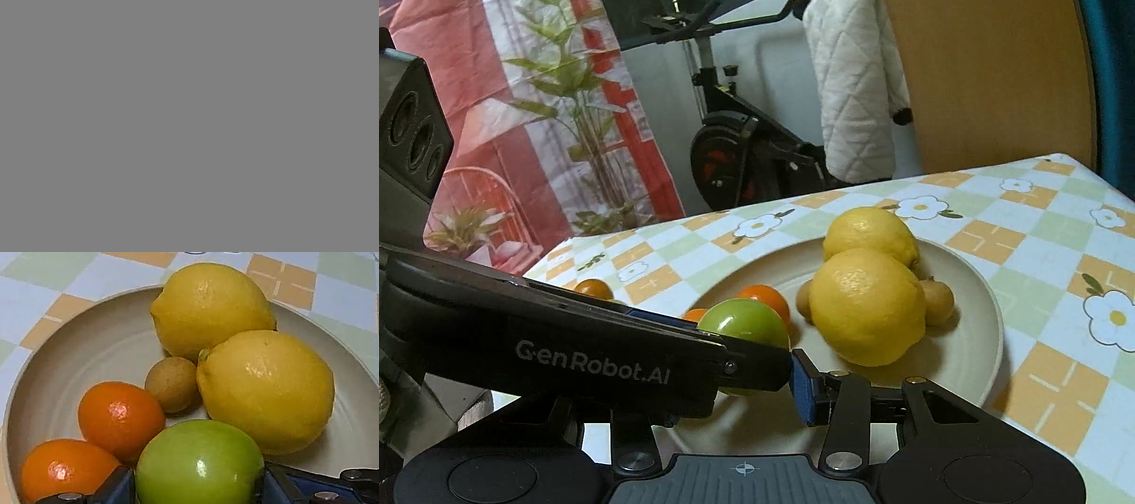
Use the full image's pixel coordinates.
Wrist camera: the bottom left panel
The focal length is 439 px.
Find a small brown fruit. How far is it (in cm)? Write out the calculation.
Location: (171, 385)
Endpoints: (167, 357), (175, 414)
Apparent size = sqrt((175 - 167)^2 + (414 - 357)^2) = 58 px
Actual size ≈ 2.8 cm
Depth = focal length * actual size / apparent size = 439 * 2.8 / 58 = 21.2 cm
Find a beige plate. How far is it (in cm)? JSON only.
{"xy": [66, 352], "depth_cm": 22.2}
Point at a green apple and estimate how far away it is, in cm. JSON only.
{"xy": [200, 475], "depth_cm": 13.7}
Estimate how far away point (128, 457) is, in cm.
18.3
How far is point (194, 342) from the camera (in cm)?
21.8
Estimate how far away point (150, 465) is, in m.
0.145
